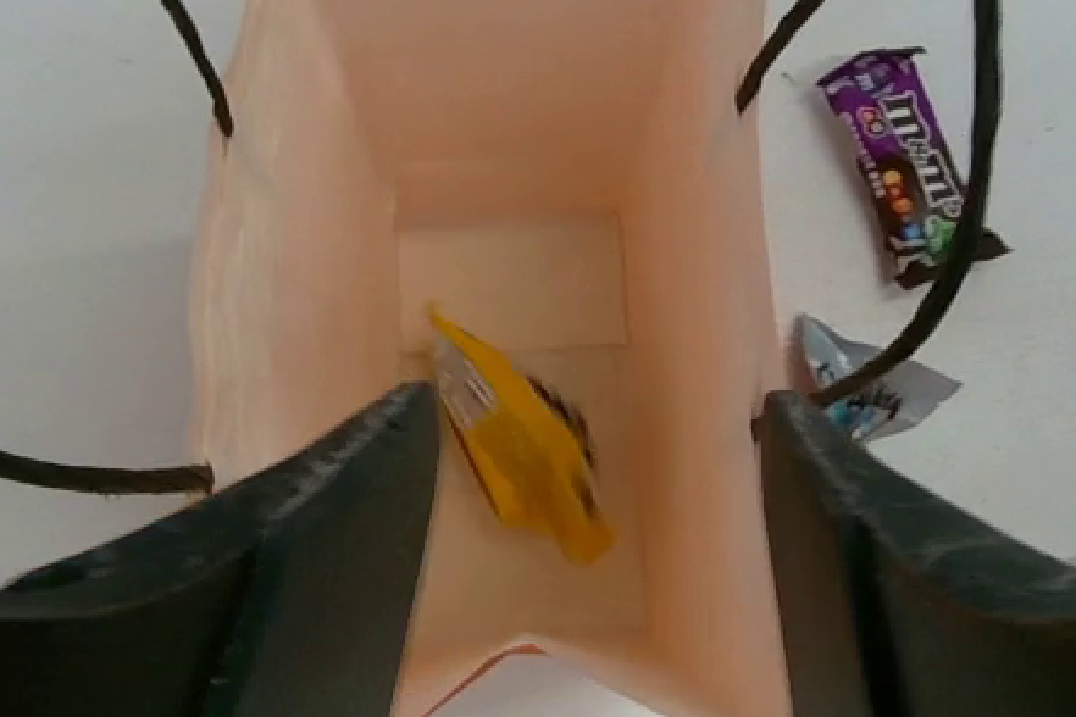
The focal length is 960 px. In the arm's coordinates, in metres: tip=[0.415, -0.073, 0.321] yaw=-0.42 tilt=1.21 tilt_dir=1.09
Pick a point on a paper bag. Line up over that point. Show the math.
Paper bag: pixel (506, 13)
Spot straight below the gripper: (513, 548)
Gap right in the picture ≈ -0.017 m
Gap up in the picture ≈ 0.143 m
Picture right, in the arm's axes = (cos(yaw), sin(yaw)) = (cos(-0.42), sin(-0.42)) = (0.913, -0.408)
Picture up, in the arm's axes = (-sin(yaw), cos(yaw)) = (0.408, 0.913)
Move = gap right · picture right + gap up · picture up = -0.017 · (0.913, -0.408) + 0.143 · (0.408, 0.913) = (0.043, 0.137) m
New position = tip + move = (0.415, -0.073) + (0.043, 0.137) = (0.458, 0.064) m
Distance to move = √(0.043² + 0.137²) = 0.144 m
Already lined up (within 0.02 m)? 0.144 ≥ 0.02, so no
